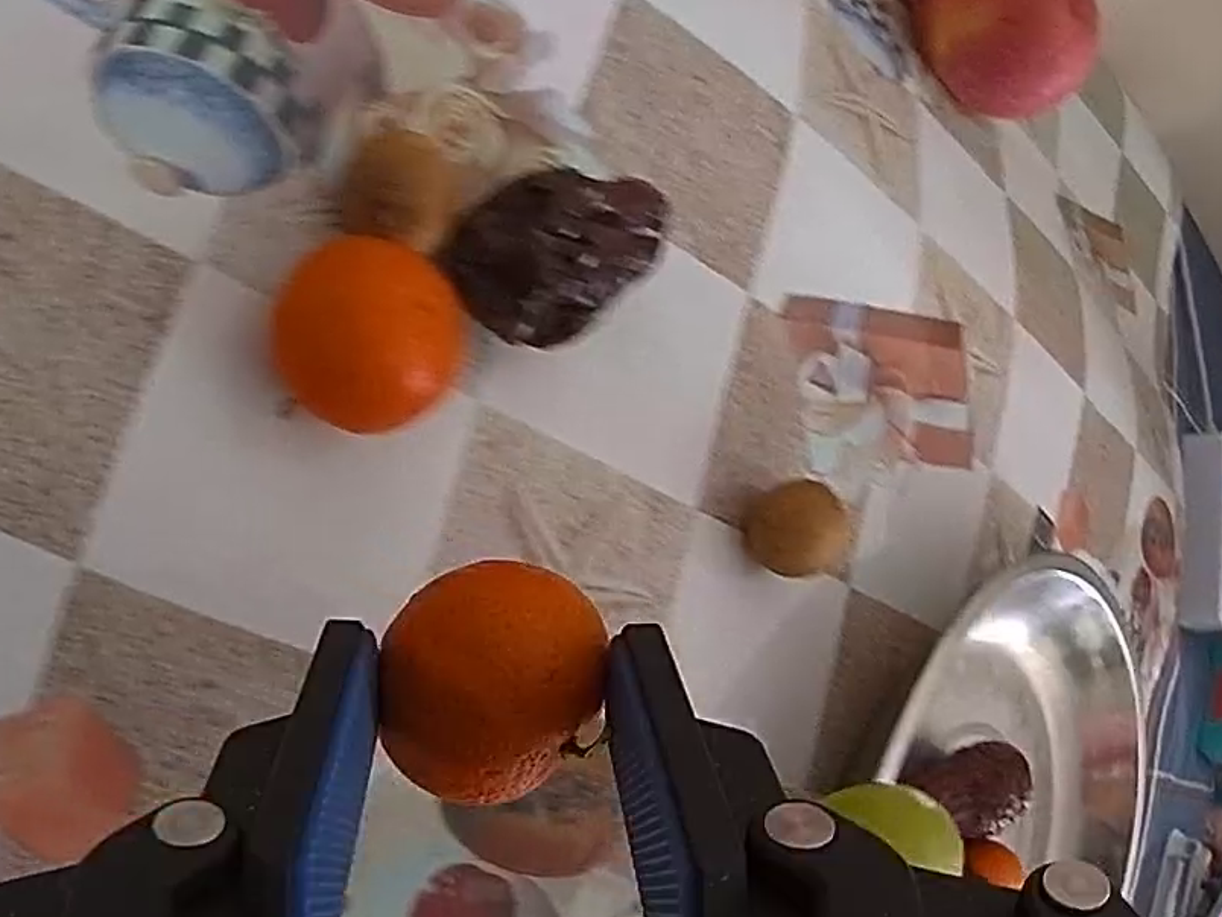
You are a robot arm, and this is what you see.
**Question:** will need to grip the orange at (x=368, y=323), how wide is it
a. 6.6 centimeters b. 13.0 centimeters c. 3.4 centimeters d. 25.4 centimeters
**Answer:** c

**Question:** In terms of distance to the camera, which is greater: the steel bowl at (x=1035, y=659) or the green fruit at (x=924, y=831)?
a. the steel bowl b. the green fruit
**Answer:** a

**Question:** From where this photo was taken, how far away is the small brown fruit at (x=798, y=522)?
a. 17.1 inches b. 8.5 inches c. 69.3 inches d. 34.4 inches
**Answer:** b

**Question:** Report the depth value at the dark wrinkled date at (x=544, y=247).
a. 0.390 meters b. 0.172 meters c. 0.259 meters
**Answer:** b

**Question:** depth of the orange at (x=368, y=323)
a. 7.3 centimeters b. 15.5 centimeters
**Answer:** b

